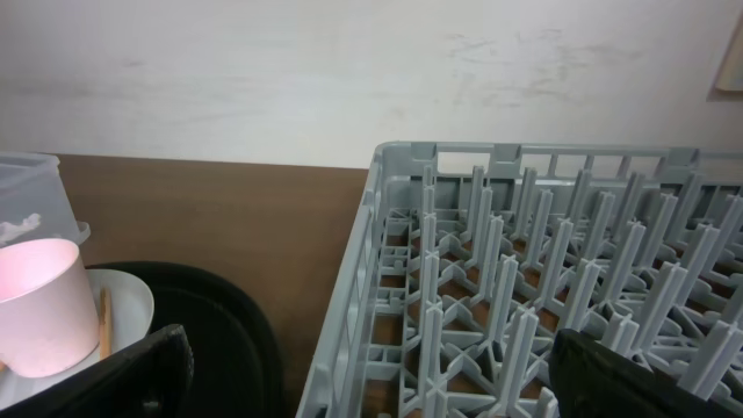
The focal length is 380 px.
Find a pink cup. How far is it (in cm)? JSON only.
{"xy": [48, 307], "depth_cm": 25.2}
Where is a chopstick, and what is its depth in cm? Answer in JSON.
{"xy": [105, 290], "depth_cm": 35.9}
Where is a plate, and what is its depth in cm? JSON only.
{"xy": [132, 302], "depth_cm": 34.5}
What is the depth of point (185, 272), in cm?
37.6
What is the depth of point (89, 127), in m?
0.712
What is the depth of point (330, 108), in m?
0.610
